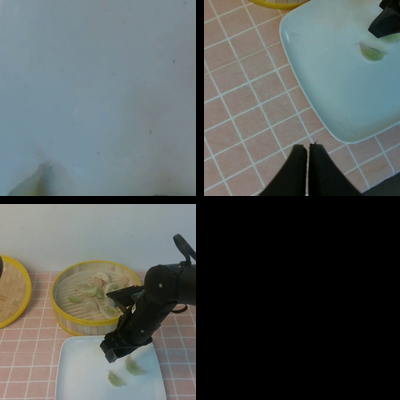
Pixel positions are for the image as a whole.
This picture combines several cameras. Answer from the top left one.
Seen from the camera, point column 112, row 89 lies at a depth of 0.17 m.
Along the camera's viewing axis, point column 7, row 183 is 0.18 m out.
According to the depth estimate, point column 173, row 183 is 0.18 m from the camera.
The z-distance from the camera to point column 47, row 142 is 0.18 m.
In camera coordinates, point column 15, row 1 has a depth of 0.17 m.
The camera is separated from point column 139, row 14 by 0.17 m.
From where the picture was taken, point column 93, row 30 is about 0.17 m away.
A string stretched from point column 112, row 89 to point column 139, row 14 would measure 0.03 m.
